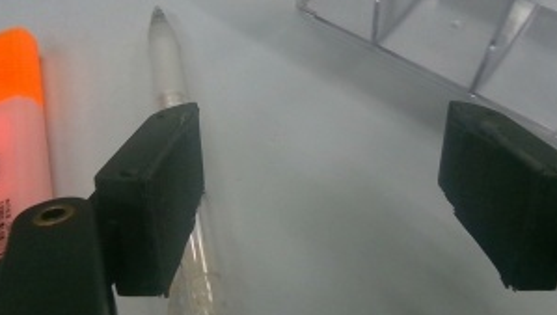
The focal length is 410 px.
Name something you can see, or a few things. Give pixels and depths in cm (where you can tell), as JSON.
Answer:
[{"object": "pen", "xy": [168, 66], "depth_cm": 16.3}, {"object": "clear organiser", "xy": [496, 13]}]

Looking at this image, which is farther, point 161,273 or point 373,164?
point 373,164

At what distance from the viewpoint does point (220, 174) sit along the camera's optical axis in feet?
0.461

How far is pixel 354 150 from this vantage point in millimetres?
139

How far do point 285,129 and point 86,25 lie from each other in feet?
0.368

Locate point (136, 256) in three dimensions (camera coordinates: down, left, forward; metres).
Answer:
(0.017, 0.025, 0.073)

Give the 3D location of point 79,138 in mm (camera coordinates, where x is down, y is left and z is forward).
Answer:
(-7, 75, 155)

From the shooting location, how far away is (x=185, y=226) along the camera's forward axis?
8.8cm

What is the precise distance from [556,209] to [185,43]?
0.487 feet

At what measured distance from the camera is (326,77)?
15.5 cm

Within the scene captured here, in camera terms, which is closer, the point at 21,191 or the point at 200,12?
the point at 21,191

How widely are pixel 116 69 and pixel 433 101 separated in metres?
0.128

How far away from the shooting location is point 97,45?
0.179 metres

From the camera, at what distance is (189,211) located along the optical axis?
91 millimetres

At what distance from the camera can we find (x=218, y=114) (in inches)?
6.02

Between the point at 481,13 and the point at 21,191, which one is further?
the point at 481,13

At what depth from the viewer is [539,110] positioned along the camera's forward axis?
0.136 metres

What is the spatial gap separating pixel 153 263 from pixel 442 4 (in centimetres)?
15.4
